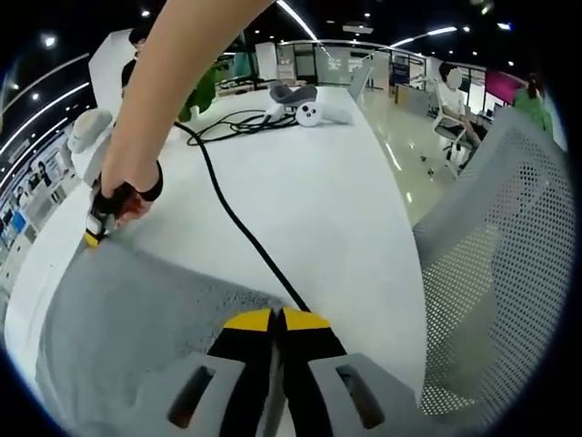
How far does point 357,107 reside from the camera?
0.585m

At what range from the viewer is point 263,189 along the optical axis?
0.792 feet

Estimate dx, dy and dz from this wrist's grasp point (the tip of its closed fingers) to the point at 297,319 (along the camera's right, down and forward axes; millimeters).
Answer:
(9, 2, -30)

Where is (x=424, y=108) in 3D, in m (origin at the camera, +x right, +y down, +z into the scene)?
(3.839, -3.120, 3.591)

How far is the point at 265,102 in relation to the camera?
2.429ft

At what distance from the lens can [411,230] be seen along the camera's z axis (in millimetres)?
172

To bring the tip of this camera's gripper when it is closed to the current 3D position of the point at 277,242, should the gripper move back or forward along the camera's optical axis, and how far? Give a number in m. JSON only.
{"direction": "forward", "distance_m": 0.054}

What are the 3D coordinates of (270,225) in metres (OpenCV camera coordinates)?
(-0.015, 0.003, 0.195)

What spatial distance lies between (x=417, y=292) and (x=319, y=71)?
638.7 centimetres

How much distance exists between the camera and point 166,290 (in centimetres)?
14.4

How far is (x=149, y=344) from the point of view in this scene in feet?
0.346

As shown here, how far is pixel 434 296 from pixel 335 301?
92 mm

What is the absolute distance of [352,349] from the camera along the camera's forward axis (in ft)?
0.342

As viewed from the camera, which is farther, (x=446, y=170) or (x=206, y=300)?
(x=446, y=170)

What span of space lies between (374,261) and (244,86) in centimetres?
198.4

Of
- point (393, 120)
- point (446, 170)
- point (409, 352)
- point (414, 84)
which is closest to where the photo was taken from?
point (409, 352)

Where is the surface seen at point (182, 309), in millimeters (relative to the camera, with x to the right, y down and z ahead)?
(-86, 72, 132)

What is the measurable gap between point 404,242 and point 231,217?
184 millimetres

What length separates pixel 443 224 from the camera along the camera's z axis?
0.143 meters

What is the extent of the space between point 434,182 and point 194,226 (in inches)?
86.41

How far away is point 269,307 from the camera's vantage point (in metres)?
0.133

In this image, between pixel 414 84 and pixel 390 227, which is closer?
pixel 390 227

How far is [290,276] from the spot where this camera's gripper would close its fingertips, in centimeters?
2.9

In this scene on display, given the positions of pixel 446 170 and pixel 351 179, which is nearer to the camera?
pixel 351 179

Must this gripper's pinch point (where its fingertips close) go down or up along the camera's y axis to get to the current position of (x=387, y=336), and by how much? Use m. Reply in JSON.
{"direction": "down", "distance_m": 0.031}

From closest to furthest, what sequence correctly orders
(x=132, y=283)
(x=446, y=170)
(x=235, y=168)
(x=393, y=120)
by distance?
1. (x=132, y=283)
2. (x=235, y=168)
3. (x=446, y=170)
4. (x=393, y=120)

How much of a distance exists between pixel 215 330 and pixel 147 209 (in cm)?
17.0
